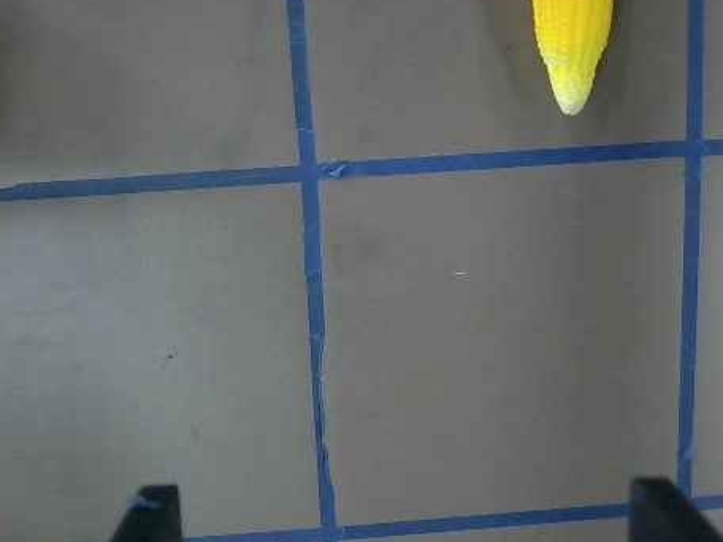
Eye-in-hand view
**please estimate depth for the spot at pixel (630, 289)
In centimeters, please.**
Approximately 47.5 cm.

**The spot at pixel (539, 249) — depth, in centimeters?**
Approximately 46.4 cm.

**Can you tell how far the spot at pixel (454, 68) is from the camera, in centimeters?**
Approximately 43.4 cm.

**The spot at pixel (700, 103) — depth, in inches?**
Approximately 17.7 in.

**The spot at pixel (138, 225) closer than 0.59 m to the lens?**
Yes.

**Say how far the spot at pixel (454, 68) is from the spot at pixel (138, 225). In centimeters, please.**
Approximately 21.2 cm.

